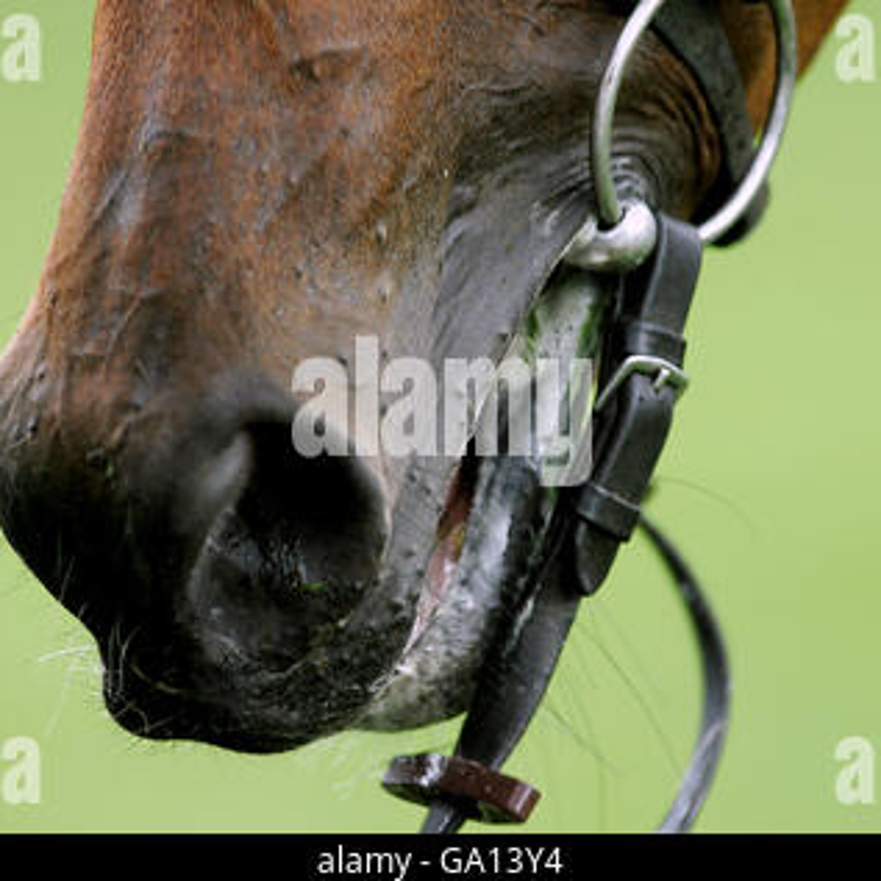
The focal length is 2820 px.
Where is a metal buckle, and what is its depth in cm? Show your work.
Position in the image: (643, 368)
Edges: (598, 396), (682, 371)
Size in the image = √((682 − 598)² + (396 − 371)²) = 88 px
Physical size ≈ 2.7 cm
Distance = focal length × physical size ÷ size in the image = 2820 × 2.7 ÷ 88 = 86.5 cm
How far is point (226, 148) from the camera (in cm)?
75.4
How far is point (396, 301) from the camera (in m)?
0.790
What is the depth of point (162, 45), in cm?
76.0
